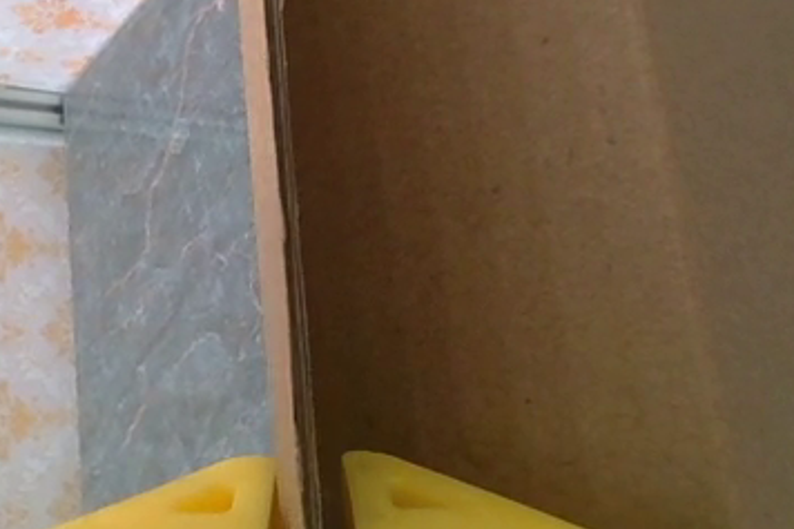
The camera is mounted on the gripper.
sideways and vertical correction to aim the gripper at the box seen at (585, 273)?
right by 2.9 cm, then up by 2.1 cm
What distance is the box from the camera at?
approx. 9.4 cm
